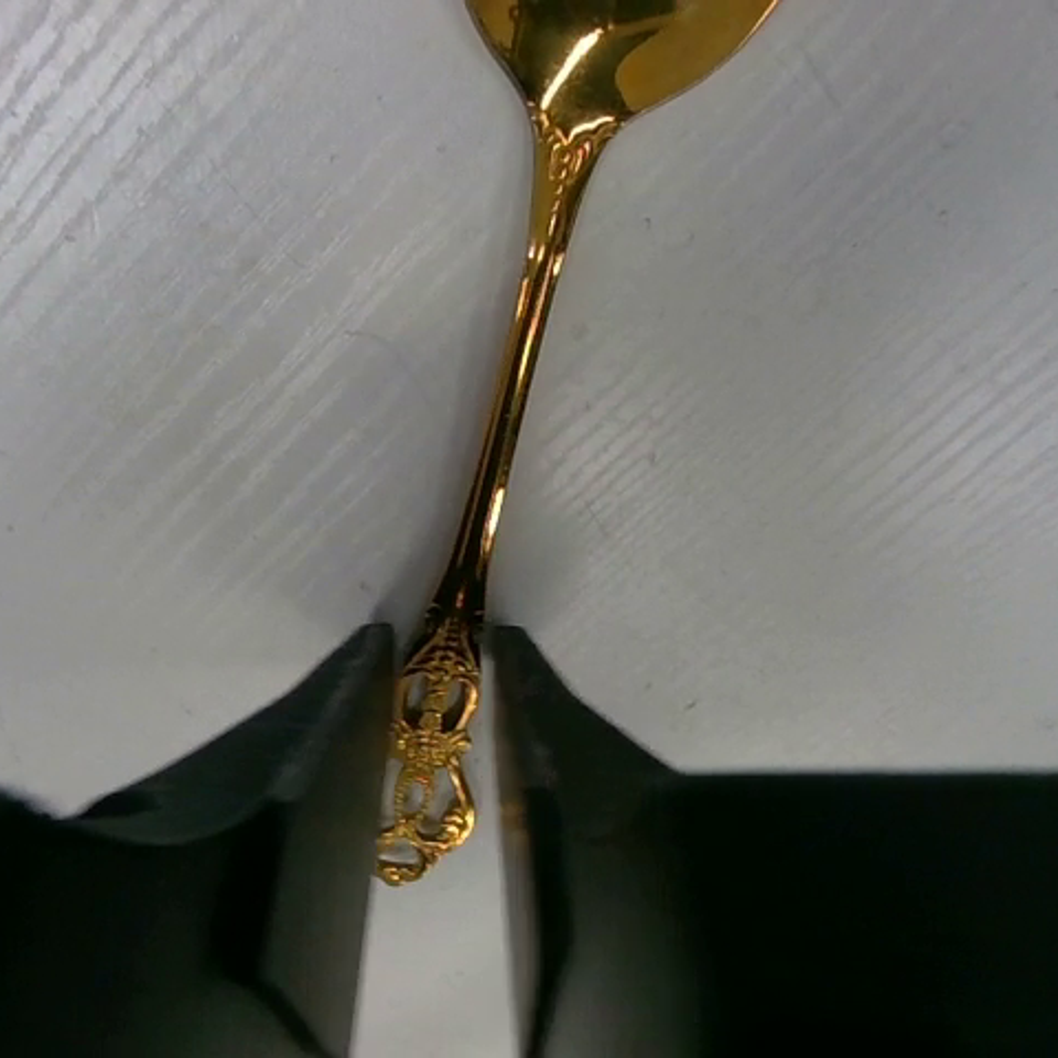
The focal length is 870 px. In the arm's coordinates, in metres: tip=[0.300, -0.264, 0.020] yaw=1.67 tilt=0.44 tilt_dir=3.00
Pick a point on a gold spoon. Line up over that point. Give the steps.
Gold spoon: at (587, 65)
Where the gripper would land: (442, 640)
Offset right in the image ≈ 0.018 m
Offset up in the image ≈ 0.088 m
Image right, in the arm's axes = (cos(yaw), sin(yaw)) = (cos(1.67), sin(1.67)) = (-0.099, 0.995)
Image up, in the arm's axes = (-sin(yaw), cos(yaw)) = (-0.995, -0.099)
Move = offset right × image right + offset up × image up = 0.018 × (-0.099, 0.995) + 0.088 × (-0.995, -0.099) = (-0.089, 0.009) m
Target = tip + move = (0.300, -0.264) + (-0.089, 0.009) = (0.211, -0.255) m
Length of the move = √((-0.089)² + 0.009²) = 0.089 m
Lined up before the move (within 0.02 m)? 0.089 ≥ 0.02, so no
